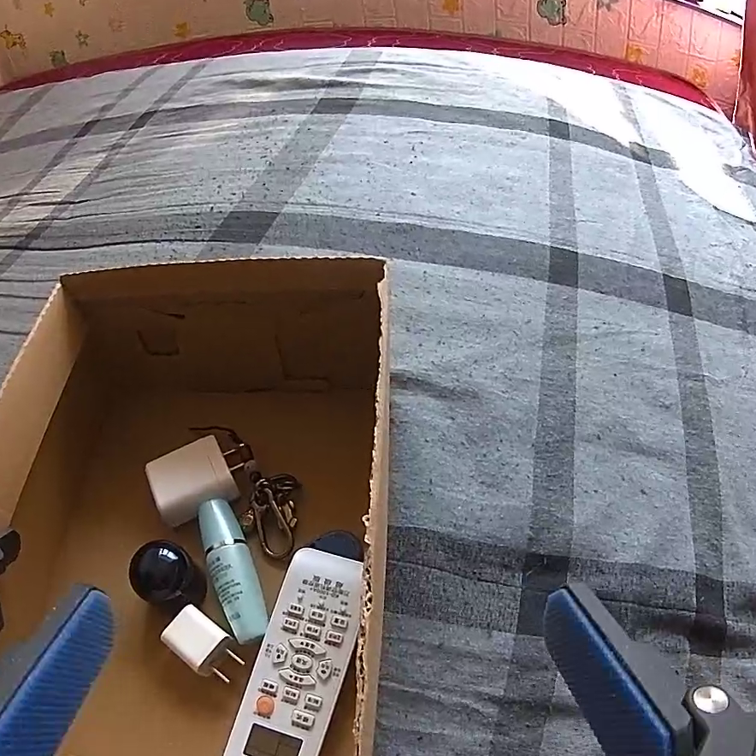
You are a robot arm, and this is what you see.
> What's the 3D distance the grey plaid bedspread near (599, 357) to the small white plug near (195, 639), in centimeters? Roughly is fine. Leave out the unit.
34
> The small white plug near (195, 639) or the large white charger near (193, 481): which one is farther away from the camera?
large white charger
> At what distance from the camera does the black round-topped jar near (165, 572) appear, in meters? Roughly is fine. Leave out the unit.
0.27
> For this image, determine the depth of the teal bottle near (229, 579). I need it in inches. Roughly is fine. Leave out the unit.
11
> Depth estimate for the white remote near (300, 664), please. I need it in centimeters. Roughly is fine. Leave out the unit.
25
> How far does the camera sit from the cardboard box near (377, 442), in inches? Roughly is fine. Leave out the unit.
8
